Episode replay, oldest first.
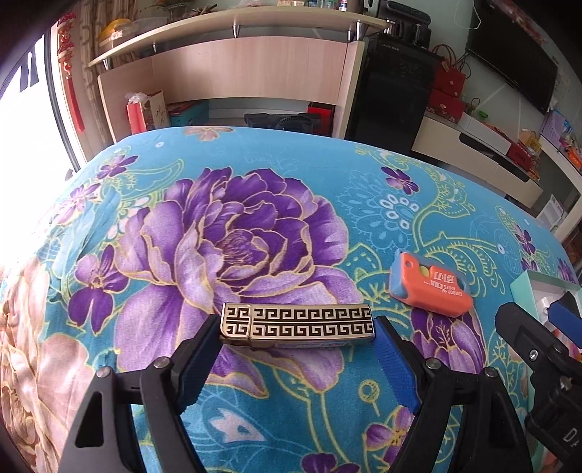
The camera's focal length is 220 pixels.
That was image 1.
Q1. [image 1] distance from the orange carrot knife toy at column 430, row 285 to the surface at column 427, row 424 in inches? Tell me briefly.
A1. roughly 4.2 in

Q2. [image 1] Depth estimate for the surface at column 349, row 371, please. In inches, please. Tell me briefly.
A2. Roughly 4.5 in from the viewpoint.

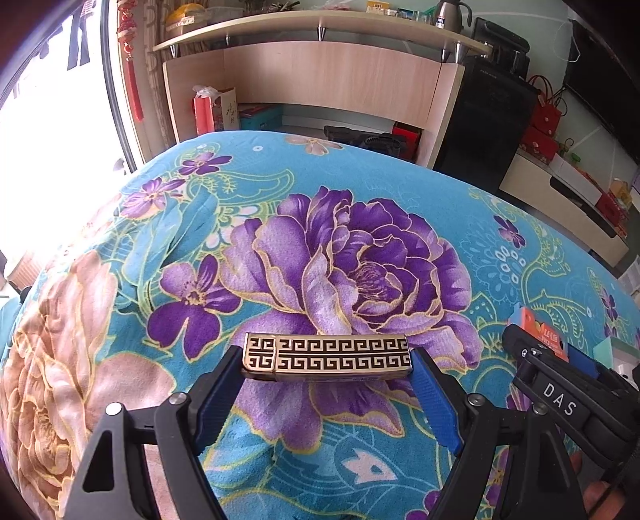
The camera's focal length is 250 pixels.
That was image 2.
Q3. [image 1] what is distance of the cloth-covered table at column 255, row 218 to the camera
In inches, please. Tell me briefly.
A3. I'd say 6.9 in.

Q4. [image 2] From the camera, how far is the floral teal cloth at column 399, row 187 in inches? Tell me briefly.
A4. Around 9.4 in.

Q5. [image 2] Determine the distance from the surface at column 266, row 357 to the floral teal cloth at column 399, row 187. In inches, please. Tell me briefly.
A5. 8.5 in

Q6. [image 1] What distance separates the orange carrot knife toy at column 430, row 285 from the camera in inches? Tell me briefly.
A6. 5.2 in, roughly.

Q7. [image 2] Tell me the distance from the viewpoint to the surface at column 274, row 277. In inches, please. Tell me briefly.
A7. That's 6.4 in.

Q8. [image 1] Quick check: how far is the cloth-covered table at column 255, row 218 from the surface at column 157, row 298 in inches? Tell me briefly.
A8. Straight line: 3.8 in.

